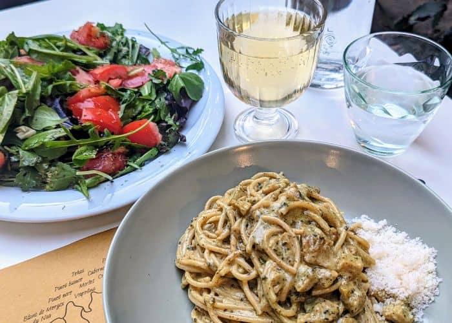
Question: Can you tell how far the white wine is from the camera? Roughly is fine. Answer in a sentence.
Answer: It's roughly 480 mm from the lens.

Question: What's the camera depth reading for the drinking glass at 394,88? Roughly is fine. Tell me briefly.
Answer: Close to 535 mm.

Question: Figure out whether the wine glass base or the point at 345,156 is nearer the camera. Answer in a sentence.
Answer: The point at 345,156 is closer to the camera.

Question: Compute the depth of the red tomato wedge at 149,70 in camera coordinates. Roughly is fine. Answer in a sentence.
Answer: It's 589 mm away.

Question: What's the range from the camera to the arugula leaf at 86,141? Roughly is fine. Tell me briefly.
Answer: Roughly 506 mm.

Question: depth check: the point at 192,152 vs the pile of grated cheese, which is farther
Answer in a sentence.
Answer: The point at 192,152 sits farther back.

